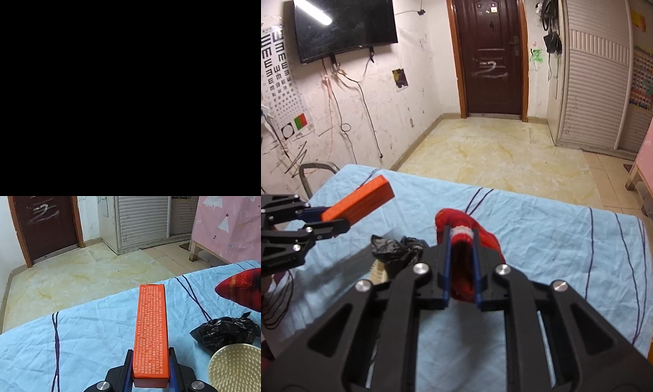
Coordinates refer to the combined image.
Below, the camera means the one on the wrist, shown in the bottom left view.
- Determine the physical width of the long orange box at (151, 329). In centimeters, please. Leave out the unit.
= 2.3
- Between the long orange box at (151, 329) and the red sock at (243, 291), which is at greater depth?
= red sock
- What's farther from the viewpoint: the blue tablecloth at (84, 345) or the crumpled black plastic bag at (227, 334)?
= blue tablecloth
- what depth is the round cream bristle brush at (243, 373) at
In centimeters, please. Leave out the unit.
= 12.9
